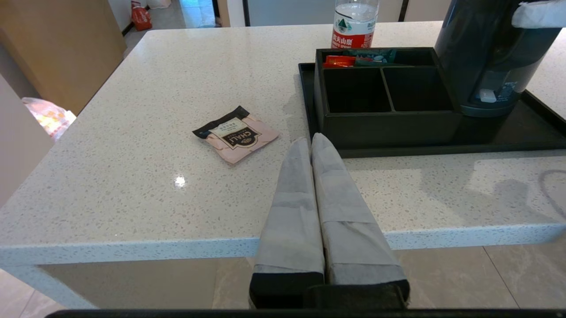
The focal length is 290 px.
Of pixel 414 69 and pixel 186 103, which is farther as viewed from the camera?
pixel 186 103

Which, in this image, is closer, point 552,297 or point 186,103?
point 186,103

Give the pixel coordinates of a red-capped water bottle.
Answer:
(356,22)

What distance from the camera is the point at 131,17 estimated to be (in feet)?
9.070

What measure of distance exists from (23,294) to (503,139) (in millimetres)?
1518

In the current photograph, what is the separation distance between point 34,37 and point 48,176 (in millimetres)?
1633

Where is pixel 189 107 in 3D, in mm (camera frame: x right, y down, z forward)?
(-150, -89, 458)

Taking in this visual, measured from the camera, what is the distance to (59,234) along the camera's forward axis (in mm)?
304

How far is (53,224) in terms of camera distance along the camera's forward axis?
31.3 centimetres

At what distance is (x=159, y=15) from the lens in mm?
3011

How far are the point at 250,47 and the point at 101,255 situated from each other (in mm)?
461

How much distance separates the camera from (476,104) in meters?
0.387

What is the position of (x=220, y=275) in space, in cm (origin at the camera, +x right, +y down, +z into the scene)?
(-23.6, 42.4, 107.8)

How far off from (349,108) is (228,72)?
10.11 inches

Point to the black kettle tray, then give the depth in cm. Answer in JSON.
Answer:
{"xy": [442, 150], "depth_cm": 34.6}

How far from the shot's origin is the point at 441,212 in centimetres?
30.7

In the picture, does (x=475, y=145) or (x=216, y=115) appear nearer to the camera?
(x=475, y=145)

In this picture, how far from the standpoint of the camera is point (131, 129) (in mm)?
423

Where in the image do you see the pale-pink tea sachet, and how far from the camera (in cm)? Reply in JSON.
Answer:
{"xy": [237, 138], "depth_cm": 39.0}

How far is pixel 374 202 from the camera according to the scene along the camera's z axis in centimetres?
32.1
